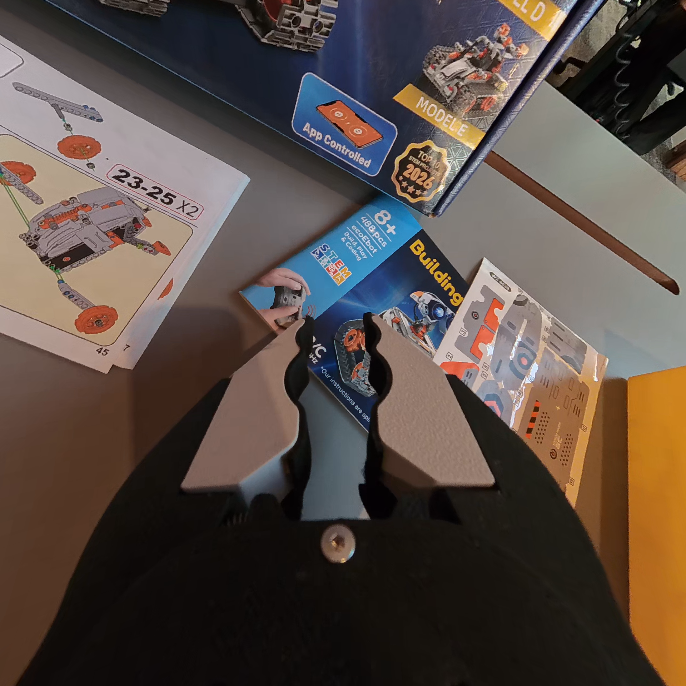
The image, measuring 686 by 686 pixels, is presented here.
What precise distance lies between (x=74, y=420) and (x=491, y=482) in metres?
0.152

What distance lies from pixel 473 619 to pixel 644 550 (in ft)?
0.777

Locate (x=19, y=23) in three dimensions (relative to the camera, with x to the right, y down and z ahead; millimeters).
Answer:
(-169, -167, 150)

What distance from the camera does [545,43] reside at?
120 mm

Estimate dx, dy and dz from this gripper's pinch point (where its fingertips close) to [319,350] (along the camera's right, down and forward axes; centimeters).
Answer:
(-1.1, 1.7, 0.2)

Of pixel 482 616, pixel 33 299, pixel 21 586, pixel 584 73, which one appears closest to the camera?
pixel 482 616

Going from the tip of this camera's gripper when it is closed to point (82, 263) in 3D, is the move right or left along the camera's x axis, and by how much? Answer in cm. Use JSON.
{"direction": "left", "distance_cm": 11.7}

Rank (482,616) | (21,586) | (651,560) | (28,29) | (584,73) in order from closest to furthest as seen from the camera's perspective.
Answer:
(482,616) → (21,586) → (28,29) → (651,560) → (584,73)

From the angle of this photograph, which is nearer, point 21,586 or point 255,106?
point 21,586

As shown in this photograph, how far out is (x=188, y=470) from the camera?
66 mm

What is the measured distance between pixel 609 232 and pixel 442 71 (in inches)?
10.43

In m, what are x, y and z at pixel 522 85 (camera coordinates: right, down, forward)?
(0.081, -0.116, 0.130)

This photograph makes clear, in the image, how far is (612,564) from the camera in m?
0.183

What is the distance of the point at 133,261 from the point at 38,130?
0.253 ft

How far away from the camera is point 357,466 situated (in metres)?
0.149

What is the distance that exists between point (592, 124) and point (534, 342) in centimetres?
31.1

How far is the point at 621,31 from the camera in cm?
108.4

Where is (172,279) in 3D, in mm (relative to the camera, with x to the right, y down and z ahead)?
(-84, -32, 142)

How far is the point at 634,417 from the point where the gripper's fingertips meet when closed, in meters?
0.240

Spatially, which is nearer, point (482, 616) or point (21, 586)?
point (482, 616)

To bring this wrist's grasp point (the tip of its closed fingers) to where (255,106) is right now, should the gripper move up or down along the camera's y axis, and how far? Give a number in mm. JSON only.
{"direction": "up", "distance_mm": 111}

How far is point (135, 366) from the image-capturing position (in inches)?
5.07

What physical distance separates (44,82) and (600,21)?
391.7 centimetres

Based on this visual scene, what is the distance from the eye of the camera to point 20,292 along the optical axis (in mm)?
121

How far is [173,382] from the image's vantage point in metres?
0.132

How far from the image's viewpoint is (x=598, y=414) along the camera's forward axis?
21.3cm

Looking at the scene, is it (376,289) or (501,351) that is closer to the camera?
(376,289)
